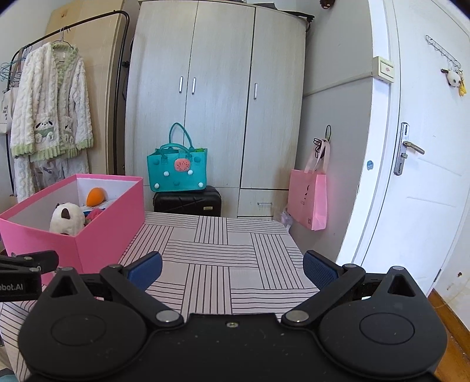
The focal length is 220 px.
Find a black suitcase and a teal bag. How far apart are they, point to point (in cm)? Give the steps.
Black suitcase: at (204, 202), depth ~ 111.6 cm
Teal bag: at (180, 169), depth ~ 105.9 cm
Difference across the image ~ 20.2 cm
Depth difference = 111.6 - 105.9 = 5.7 cm
Total distance = sqrt(difference across the image**2 + depth difference**2) = sqrt(20.2**2 + 5.7**2) = 21.0 cm
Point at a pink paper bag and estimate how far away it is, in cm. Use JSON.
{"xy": [307, 184], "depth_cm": 104.5}
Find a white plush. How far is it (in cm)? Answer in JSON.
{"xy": [67, 220], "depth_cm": 30.2}
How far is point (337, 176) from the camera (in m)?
0.895
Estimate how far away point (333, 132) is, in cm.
92.8
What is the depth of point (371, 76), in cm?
59.6
